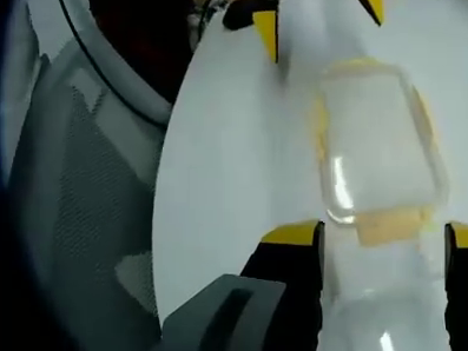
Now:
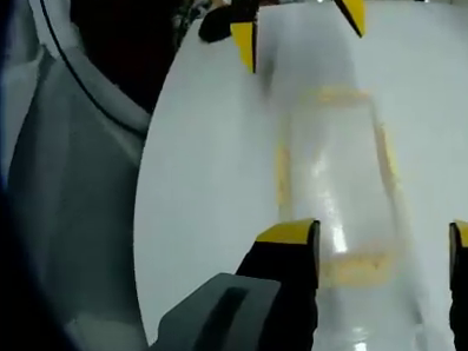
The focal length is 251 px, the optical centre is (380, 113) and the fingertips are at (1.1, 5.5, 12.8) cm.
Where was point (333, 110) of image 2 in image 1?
[363, 79]
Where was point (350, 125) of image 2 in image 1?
[382, 91]
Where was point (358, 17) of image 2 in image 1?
[377, 5]
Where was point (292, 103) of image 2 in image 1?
[318, 81]
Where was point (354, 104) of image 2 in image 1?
[384, 72]
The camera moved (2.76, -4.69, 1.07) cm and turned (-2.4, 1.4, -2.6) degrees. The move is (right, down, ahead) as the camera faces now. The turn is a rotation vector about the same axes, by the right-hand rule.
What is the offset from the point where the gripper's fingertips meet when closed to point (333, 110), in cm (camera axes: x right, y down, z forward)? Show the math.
Same point in image 1: (363, 79)
Lens distortion: small
Corrected for the turn = (363, 79) rotated by (2.4, -1.4, 2.6) degrees = (359, 67)
Shift in y = 67 - 110 = -43 px
Pixels from centre = 67 - 113 = -46 px
Depth = (focal length · move down - pixels from centre · move ahead) / shift = (251 · (-4.69) - (-46) · 1.07) / (-43) = (-1177.19 - (-49.22)) / (-43) = -1127.97 / (-43) = 26.2 cm
Right of the camera ≈ -5.1 cm
Down from the camera ≈ -0.4 cm
From the fingertips = (right, down, depth) - fingertips = (-5.1, -0.4, 26.2) - (1.1, 5.5, 12.8) = (-6.2, -5.9, 13.4) cm
Between the fingers? no
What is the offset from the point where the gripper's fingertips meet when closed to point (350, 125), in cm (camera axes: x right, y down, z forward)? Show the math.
Same point in image 1: (382, 91)
Lens distortion: small
Corrected for the turn = (382, 91) rotated by (2.4, -1.4, 2.6) degrees = (377, 80)
Shift in y = 80 - 125 = -45 px
Pixels from centre = 80 - 113 = -33 px
Depth = (focal length · move down - pixels from centre · move ahead) / shift = (251 · (-4.69) - (-33) · 1.07) / (-45) = (-1177.19 - (-35.31)) / (-45) = -1141.88 / (-45) = 25.4 cm
Right of the camera = (x - centre x) · depth / focal length = (350 - 380) · 25.4 / 251 = -3.0 cm
Down from the camera = (y - centre y) · depth / focal length = (125 - 113) · 25.4 / 251 = 1.2 cm
From the fingertips = (right, down, depth) - fingertips = (-3.0, 1.2, 25.4) - (1.1, 5.5, 12.8) = (-4.1, -4.3, 12.6) cm
Between the fingers? no
